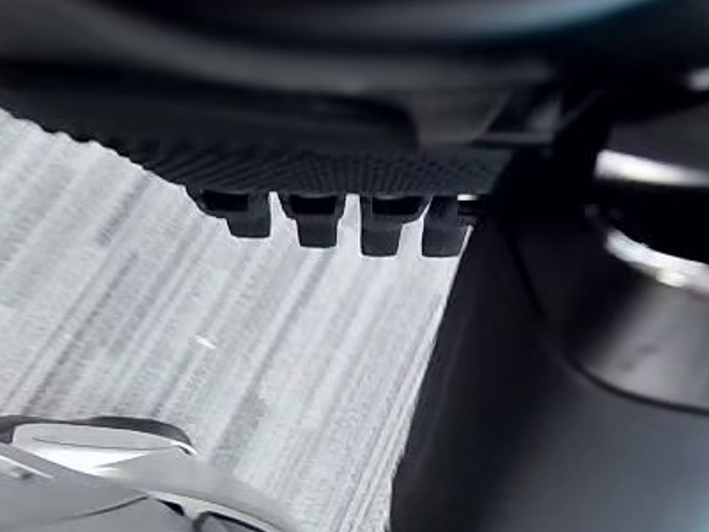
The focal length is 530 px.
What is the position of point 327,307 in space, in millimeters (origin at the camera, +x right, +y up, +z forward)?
(-38, -56, 699)

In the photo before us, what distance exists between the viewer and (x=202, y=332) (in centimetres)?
62.2

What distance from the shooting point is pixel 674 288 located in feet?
0.131

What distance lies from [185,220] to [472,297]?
2.066ft

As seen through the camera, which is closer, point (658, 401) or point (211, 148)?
point (658, 401)

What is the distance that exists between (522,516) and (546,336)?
0.70 inches

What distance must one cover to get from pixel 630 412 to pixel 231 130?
0.149 feet

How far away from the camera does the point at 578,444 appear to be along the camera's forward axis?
0.043m

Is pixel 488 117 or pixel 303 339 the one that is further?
pixel 303 339

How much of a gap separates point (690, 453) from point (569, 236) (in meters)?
0.020

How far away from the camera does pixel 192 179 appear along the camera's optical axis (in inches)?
3.13

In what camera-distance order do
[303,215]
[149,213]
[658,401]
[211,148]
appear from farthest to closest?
[149,213] > [303,215] > [211,148] > [658,401]

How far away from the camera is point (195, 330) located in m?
0.619

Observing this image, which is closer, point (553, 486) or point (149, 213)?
point (553, 486)

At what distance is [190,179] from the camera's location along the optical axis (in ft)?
0.262

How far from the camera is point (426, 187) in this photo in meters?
0.070

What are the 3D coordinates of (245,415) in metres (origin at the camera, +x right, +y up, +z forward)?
(-0.133, -0.182, 0.623)

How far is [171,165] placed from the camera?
2.80 inches

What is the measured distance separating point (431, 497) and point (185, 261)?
614 mm

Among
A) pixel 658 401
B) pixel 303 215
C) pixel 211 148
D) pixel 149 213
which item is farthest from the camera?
pixel 149 213

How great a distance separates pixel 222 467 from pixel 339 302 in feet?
0.836

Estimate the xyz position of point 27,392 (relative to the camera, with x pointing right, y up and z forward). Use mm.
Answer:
(-341, -132, 538)

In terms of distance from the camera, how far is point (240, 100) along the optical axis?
0.052 metres
